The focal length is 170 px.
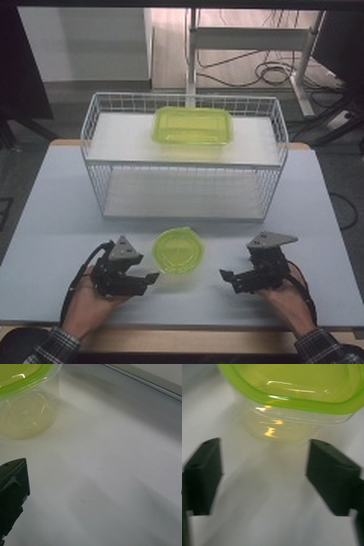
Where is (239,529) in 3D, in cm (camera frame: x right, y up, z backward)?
(-2.3, -5.1, -11.4)

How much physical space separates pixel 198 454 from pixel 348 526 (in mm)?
117

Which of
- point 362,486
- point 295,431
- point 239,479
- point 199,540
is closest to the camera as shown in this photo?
point 362,486

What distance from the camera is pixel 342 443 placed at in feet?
0.540

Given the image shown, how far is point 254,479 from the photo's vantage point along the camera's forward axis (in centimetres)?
13.2

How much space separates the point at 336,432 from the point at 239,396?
10.1 cm

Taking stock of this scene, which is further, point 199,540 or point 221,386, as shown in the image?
point 221,386

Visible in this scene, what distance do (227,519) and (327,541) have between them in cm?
7.2

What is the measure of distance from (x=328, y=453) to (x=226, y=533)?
8.3 centimetres

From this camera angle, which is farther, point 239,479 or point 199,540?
point 239,479

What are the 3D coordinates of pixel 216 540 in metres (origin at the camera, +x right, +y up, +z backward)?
(-0.038, -0.057, -0.108)

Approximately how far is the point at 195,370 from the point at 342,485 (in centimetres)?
17.7

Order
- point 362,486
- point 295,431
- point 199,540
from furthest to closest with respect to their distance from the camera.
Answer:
point 295,431
point 199,540
point 362,486

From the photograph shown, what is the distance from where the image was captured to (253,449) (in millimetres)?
144

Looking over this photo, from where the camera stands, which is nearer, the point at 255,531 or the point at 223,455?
the point at 255,531

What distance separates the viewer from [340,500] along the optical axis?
0.083 meters

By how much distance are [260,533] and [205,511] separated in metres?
0.054

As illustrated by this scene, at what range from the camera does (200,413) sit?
0.149 m

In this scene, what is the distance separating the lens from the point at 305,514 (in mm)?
128

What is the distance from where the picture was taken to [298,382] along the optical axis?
179mm

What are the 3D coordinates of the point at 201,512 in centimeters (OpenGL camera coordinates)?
(-3.3, -2.6, -7.5)

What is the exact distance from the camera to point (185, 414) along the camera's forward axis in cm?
14.6

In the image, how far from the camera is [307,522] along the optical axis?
0.126m
